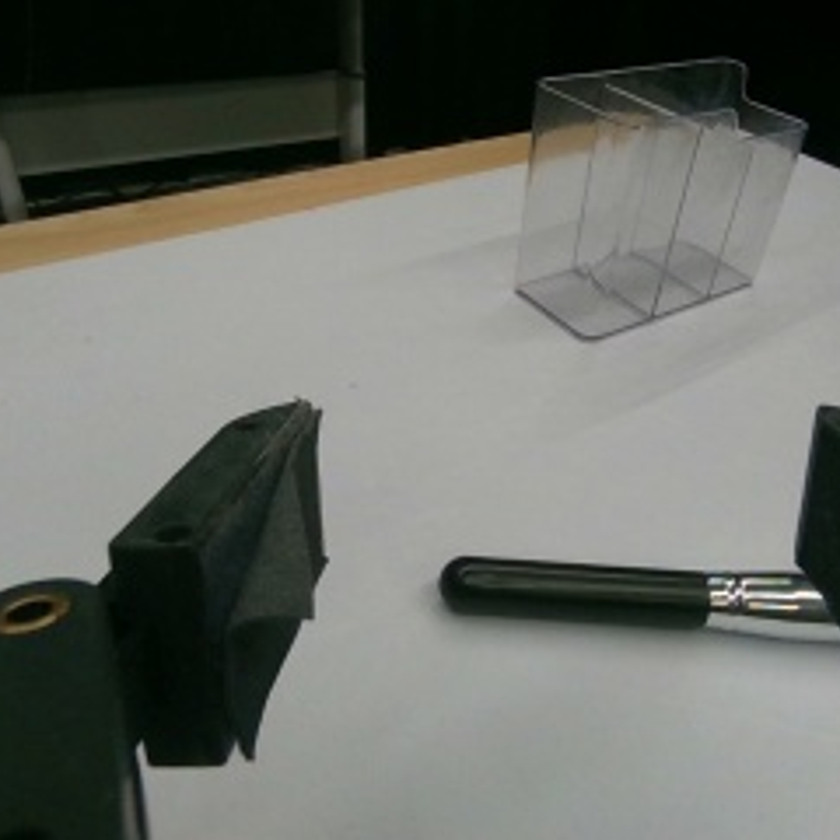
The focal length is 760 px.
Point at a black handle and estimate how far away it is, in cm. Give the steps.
Pixel: (488, 586)
Opposite edges: (441, 583), (707, 601)
Size in the image = sqrt((707 - 441)^2 + (601 - 583)^2) = 267 px
Actual size ≈ 7.9 cm
Depth = focal length * actual size / size in the image = 760 * 7.9 / 267 = 22.5 cm
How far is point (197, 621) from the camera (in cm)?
6.9
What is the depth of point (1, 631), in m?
0.06
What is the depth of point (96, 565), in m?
0.23
